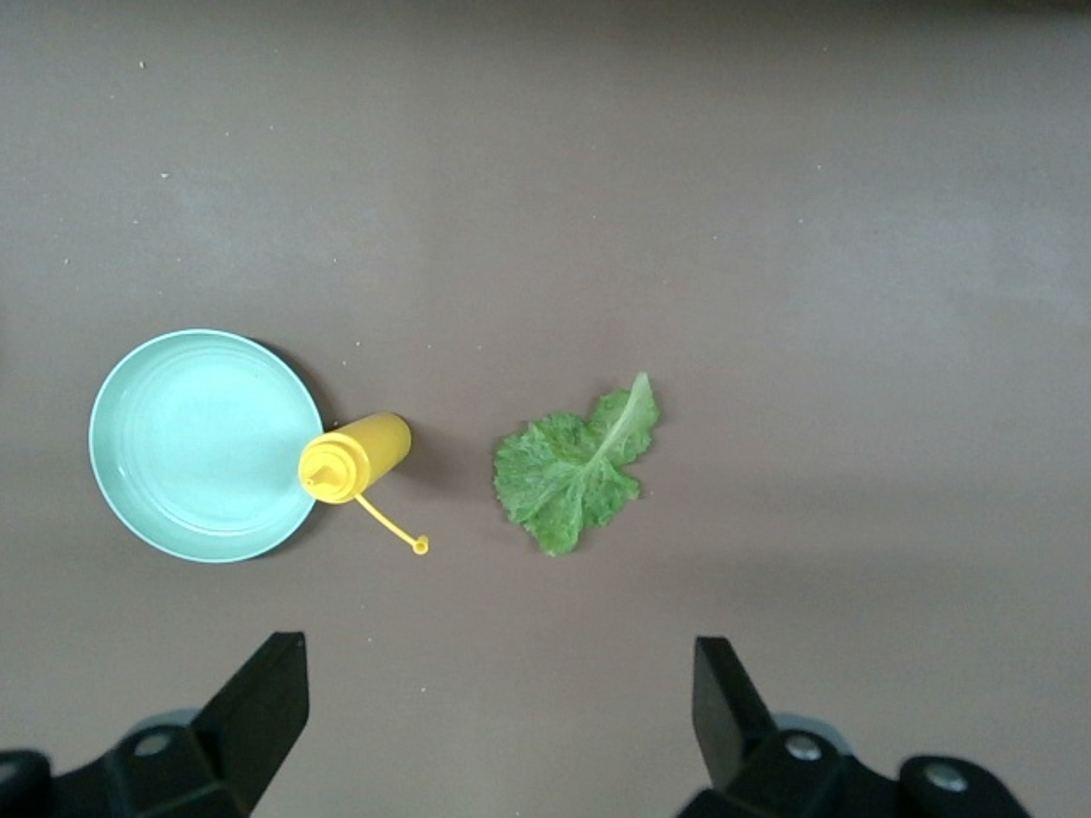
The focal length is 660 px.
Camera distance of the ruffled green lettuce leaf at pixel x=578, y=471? 55.6 cm
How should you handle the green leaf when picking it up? Grip it gently so it doesn't tear
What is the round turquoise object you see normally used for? Serving food
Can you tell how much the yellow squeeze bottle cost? No, I can't tell its price from the image
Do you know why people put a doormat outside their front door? To wipe dirt off their shoes
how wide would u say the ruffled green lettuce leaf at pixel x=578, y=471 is 13.9 cm
